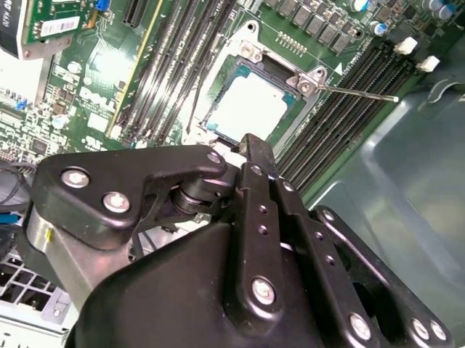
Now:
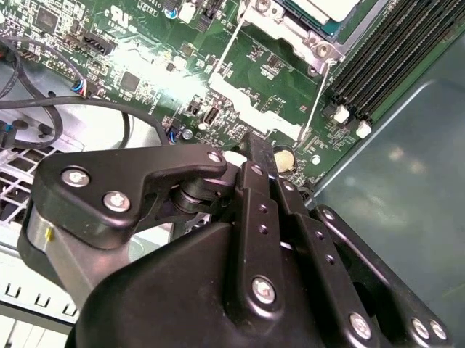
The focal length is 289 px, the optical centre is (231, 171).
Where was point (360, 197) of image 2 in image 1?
hidden
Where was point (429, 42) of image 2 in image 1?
[335, 152]
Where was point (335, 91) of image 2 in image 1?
hidden
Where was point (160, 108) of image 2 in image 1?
hidden
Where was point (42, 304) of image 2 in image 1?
out of view
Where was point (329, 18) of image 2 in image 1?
hidden
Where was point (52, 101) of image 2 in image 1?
hidden
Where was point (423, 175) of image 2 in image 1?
hidden
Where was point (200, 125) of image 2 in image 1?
hidden
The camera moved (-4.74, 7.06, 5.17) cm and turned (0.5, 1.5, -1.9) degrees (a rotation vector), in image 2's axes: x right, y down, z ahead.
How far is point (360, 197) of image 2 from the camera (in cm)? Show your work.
Same point in image 1: hidden, so can't triangulate
Depth by eye ≈ 19.2 cm
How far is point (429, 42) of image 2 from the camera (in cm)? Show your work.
Same point in image 1: (335, 152)
Lens distortion: small
With the camera's turn undone = (335, 152) rotated by (-0.5, -1.5, 1.9) degrees = (327, 158)
Shift in y = 158 - 42 = 116 px
Pixels from centre = 158 - 171 = -13 px
Depth = (focal length * move down - pixels from centre * move ahead) / shift = (289 * 7.06 - (-13) * 5.17) / 116 = (2040.34 - (-67.21)) / 116 = 2107.55 / 116 = 18.2 cm
